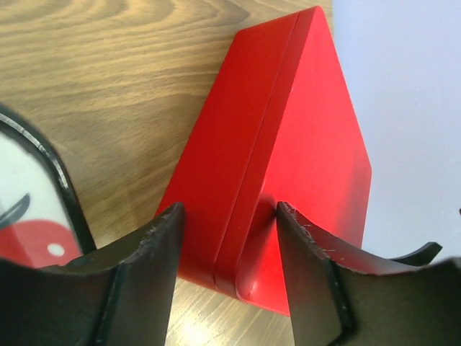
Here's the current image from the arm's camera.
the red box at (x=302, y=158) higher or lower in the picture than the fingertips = Higher.
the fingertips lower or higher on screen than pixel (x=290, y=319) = Higher.
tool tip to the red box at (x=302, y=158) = 6.2cm.
